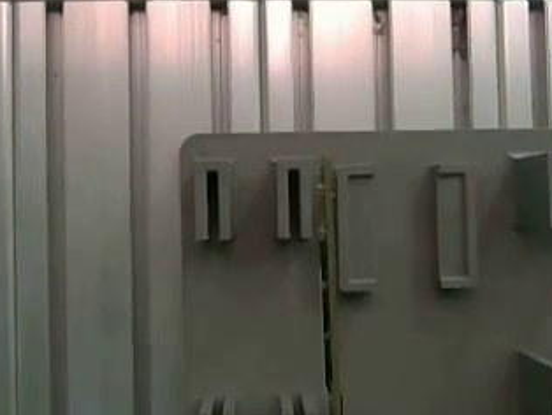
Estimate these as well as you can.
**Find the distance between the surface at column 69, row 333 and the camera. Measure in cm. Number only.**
33.3

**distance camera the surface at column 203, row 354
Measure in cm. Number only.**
32.9

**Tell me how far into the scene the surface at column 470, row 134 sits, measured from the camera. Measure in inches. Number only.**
13.2

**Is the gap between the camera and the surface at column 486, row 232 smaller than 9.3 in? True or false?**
False.

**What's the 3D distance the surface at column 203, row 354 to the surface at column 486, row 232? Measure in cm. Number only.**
14.6

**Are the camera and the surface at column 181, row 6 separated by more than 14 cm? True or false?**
True.

